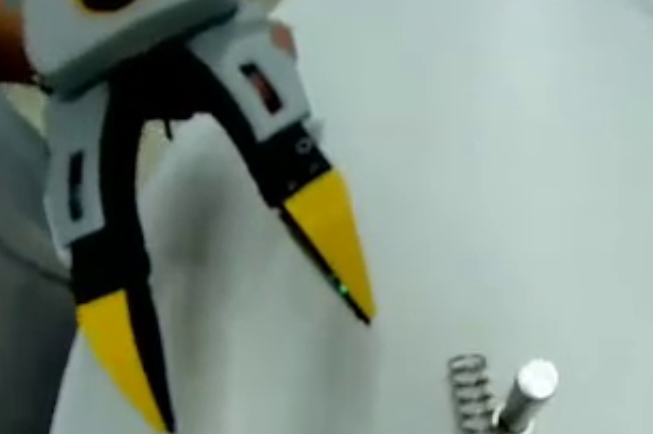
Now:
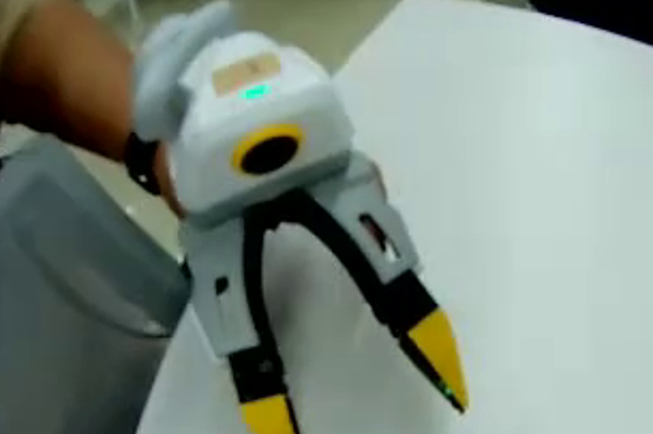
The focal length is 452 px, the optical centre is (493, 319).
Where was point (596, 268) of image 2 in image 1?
[574, 136]
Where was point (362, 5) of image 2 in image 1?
out of view
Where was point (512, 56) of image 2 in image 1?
out of view
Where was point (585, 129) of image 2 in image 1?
[545, 17]
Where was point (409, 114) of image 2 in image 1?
[350, 27]
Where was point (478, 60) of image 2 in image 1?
out of view
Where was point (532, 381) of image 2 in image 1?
[508, 261]
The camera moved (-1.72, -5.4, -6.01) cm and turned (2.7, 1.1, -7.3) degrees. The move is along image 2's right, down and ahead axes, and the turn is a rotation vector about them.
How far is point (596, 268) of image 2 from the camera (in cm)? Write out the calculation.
Match in image 1: (574, 136)
Lens distortion: too large to triangulate
Depth by eye ≈ 31.6 cm
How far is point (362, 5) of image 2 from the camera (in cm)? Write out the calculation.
Match in image 1: out of view, so can't triangulate
Depth by eye ≈ 180.9 cm
